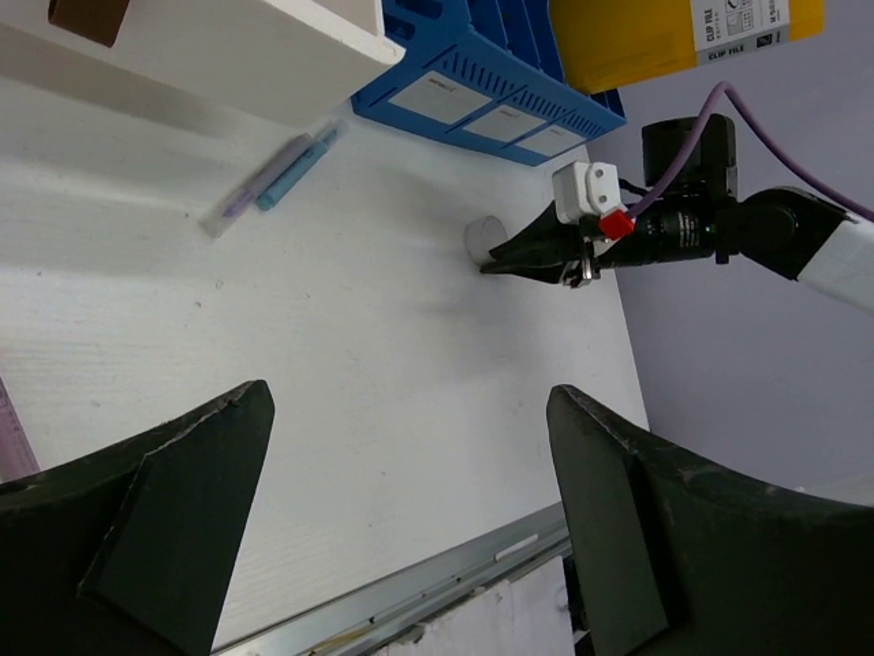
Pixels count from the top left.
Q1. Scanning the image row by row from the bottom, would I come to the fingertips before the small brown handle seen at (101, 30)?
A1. yes

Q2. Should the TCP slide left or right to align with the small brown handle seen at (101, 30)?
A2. left

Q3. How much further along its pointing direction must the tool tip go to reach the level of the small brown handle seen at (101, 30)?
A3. 13.1 centimeters

